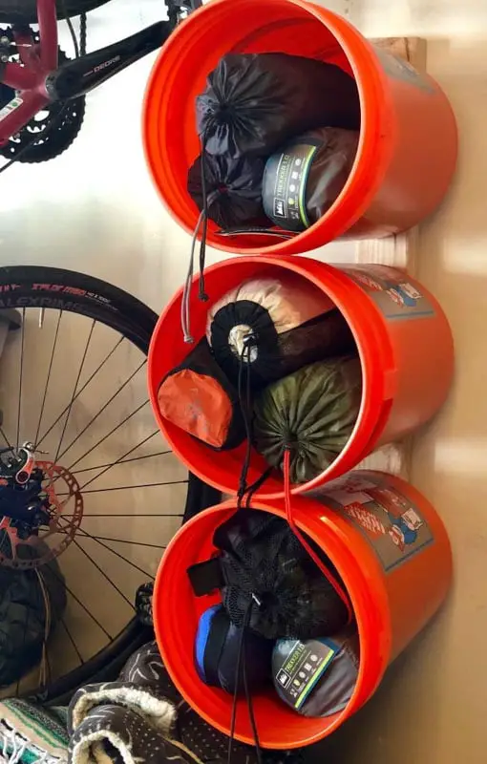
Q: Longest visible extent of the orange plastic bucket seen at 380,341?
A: 0.38 metres
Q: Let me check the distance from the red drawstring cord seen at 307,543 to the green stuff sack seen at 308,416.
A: 0.16 metres
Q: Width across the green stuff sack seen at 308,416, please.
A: 0.16 metres
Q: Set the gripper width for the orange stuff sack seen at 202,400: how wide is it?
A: 0.12 metres
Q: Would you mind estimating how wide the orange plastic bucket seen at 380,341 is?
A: 0.27 metres
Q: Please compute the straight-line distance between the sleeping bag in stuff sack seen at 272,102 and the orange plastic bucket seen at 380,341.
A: 0.30 metres
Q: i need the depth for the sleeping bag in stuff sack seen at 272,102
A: 1.28 metres
